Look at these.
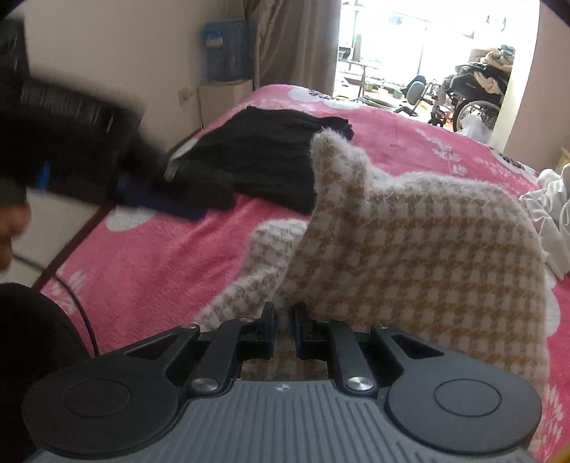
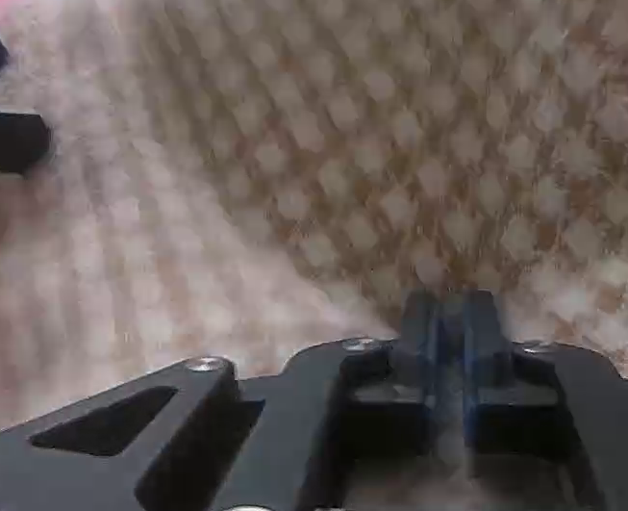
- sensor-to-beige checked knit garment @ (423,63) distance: 15.1 cm
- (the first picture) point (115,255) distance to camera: 25.5 cm
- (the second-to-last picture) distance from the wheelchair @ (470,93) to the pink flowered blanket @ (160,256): 211.2 cm
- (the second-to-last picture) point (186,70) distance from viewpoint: 107.8 cm
